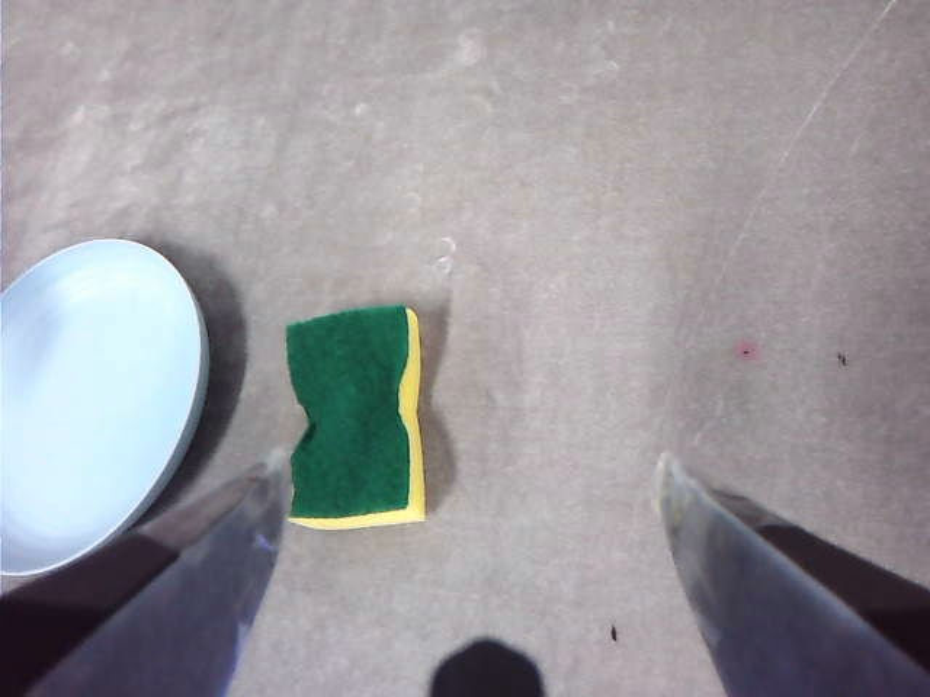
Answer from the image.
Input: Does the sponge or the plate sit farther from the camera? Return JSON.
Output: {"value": "plate"}
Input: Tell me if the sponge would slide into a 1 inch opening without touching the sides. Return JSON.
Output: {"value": false}
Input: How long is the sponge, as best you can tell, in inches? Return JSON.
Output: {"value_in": 4.0}
